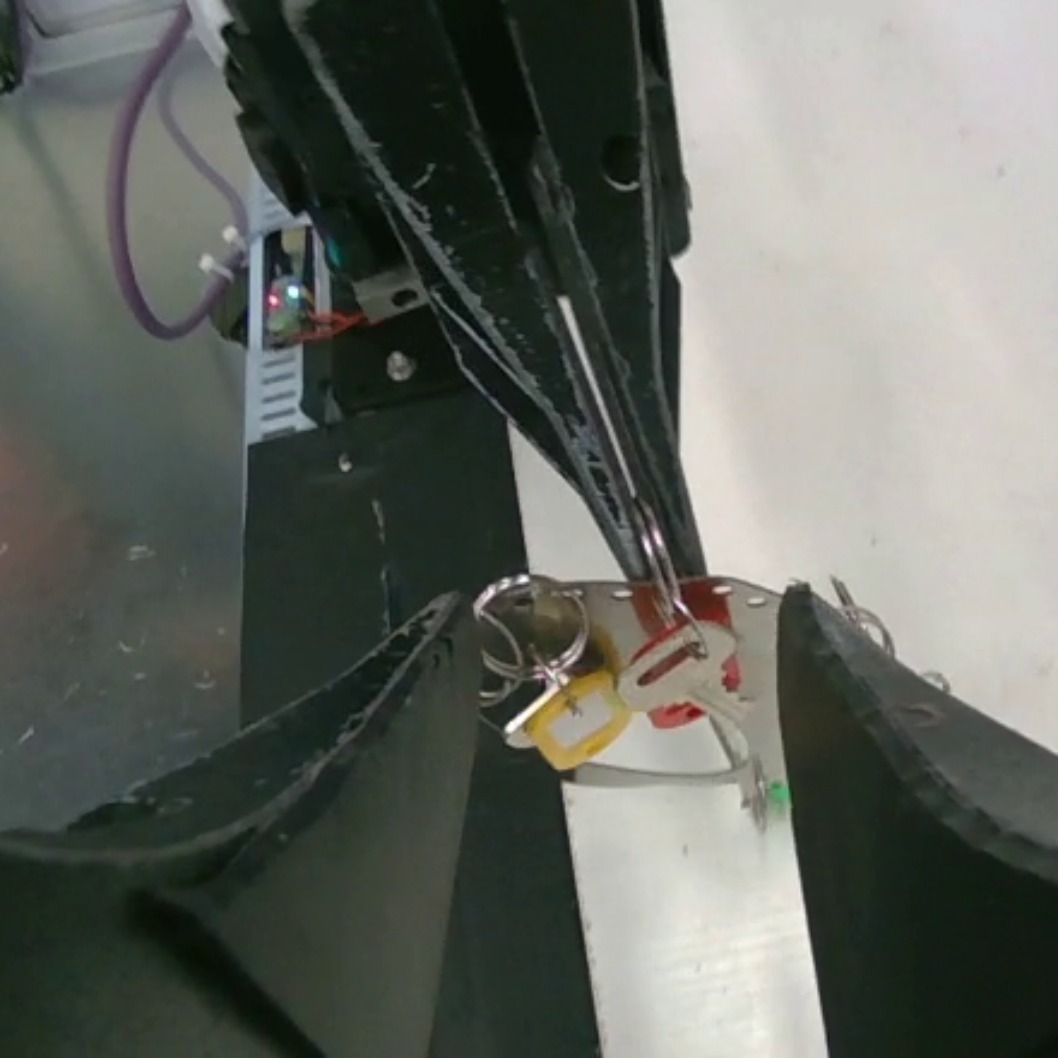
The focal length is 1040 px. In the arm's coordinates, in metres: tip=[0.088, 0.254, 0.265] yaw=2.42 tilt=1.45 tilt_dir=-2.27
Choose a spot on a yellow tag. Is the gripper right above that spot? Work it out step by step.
Yellow tag: pixel (580, 715)
Going straight down, the gripper lands at: (724, 928)
Error right in the picture ≈ -0.019 m
Error up in the picture ≈ 0.009 m
Picture right, in the arm's axes = (cos(yaw), sin(yaw)) = (cos(2.42), sin(2.42)) = (-0.751, 0.661)
Picture up, in the arm's axes = (-sin(yaw), cos(yaw)) = (-0.661, -0.751)
Move = error right · picture right + error up · picture up = -0.019 · (-0.751, 0.661) + 0.009 · (-0.661, -0.751) = (0.008, -0.019) m
Target = tip + move = (0.088, 0.254) + (0.008, -0.019) = (0.096, 0.235) m
Length of the move = √(0.008² + (-0.019)²) = 0.021 m
Lined up (within 0.02 m)? 0.021 ≥ 0.02, so no
